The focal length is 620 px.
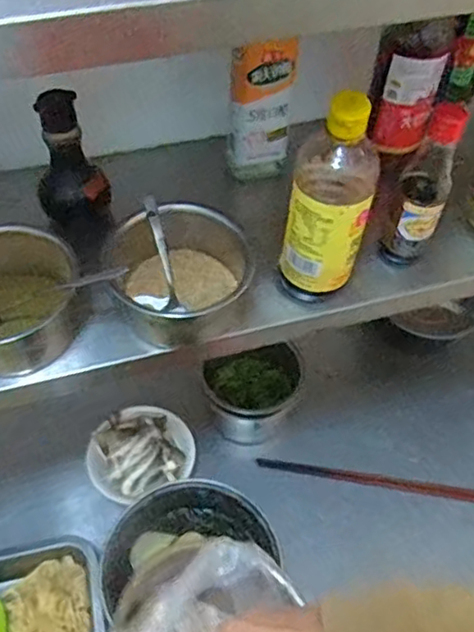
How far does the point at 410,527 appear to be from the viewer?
0.850m

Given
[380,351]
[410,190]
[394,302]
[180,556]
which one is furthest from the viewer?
[380,351]

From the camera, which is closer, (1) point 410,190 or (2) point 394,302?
(1) point 410,190

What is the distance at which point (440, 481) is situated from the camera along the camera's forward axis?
3.020ft

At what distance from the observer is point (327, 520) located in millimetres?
871

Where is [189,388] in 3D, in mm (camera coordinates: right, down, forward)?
(-72, 109, 939)

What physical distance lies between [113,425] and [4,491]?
0.251 m

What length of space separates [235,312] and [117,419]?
388mm

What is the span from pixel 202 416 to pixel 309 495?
7.58 inches

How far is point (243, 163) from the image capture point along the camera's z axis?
0.692 m

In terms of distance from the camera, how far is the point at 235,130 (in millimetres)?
668

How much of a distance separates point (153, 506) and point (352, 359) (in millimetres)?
409

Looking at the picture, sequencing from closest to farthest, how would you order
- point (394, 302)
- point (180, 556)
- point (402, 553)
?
1. point (180, 556)
2. point (394, 302)
3. point (402, 553)

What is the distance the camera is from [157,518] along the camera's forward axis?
0.821m

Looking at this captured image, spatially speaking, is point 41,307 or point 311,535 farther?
point 311,535

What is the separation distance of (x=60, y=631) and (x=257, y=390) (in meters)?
0.409

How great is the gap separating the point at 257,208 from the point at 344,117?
273 mm

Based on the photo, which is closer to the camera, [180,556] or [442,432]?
[180,556]

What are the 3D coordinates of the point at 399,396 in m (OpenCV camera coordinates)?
(0.259, 0.126, 1.003)

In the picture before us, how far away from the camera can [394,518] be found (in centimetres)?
85.7

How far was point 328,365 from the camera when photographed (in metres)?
1.022

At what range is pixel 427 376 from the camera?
1020 mm

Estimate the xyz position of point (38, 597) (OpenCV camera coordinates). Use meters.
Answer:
(-0.242, 0.343, 0.762)
